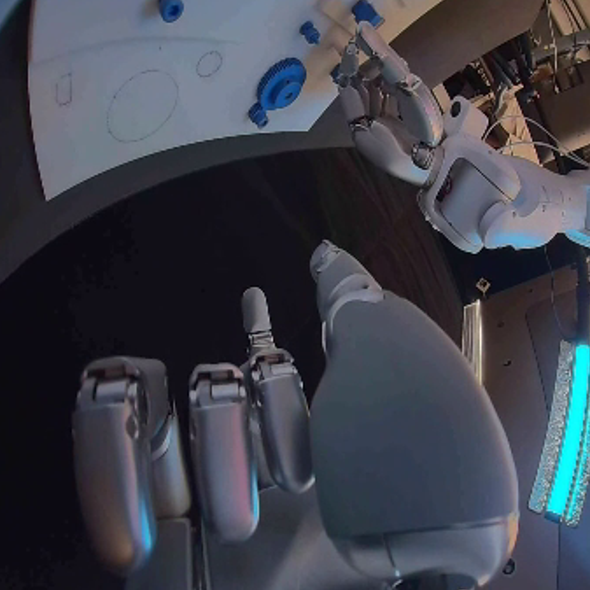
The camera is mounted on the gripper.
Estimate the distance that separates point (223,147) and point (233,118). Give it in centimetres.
Point (223,147) and point (233,118) sit about 4.8 cm from each other.
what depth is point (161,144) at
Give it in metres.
Point (161,144) sits 0.212 m from the camera.
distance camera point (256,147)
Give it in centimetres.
From the lens, point (256,147) is about 35.6 cm away.
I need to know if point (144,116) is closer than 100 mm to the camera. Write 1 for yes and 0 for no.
0
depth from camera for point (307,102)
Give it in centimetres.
Point (307,102) is at a depth of 32.3 cm.
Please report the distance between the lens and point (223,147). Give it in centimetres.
The camera sees point (223,147) at a depth of 29.7 cm.
